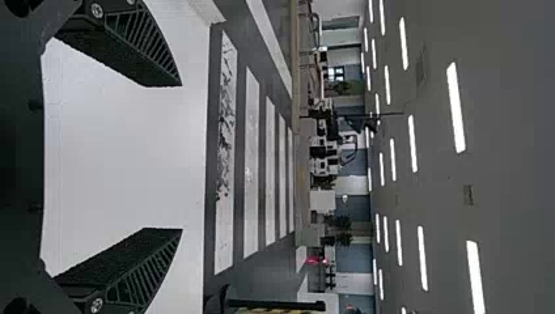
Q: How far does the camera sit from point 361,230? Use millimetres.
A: The camera is 14141 mm from point 361,230.
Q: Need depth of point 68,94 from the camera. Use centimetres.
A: The depth is 33.4 cm.
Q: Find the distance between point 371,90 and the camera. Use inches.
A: Roughly 483.5 in.
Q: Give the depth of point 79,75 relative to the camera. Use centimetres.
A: Close to 34.8 cm.
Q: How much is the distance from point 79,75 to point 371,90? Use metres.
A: Looks like 12.907 m.
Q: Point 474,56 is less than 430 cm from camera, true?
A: Yes.
